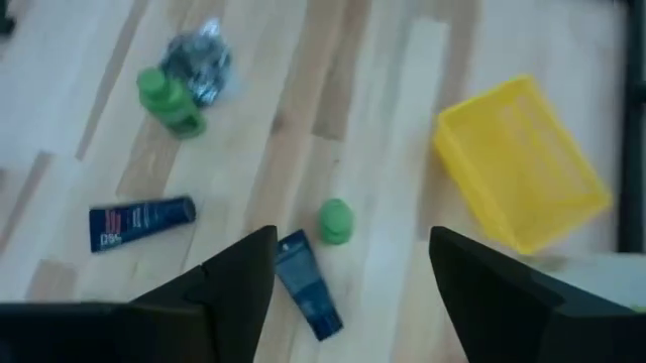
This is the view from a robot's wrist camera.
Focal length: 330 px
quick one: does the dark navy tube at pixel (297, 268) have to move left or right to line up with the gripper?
right
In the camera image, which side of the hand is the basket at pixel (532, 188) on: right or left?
right
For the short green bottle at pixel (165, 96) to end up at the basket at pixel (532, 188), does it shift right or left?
right
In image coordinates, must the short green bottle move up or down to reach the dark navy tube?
down
